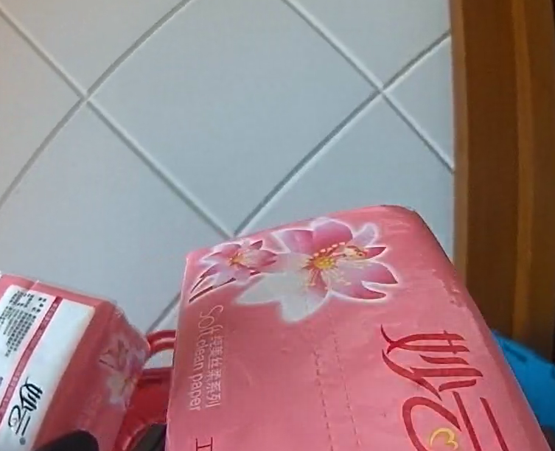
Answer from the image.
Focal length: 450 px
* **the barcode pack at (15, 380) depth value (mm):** 154
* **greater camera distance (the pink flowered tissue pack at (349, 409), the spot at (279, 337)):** spot at (279, 337)
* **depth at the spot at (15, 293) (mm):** 186
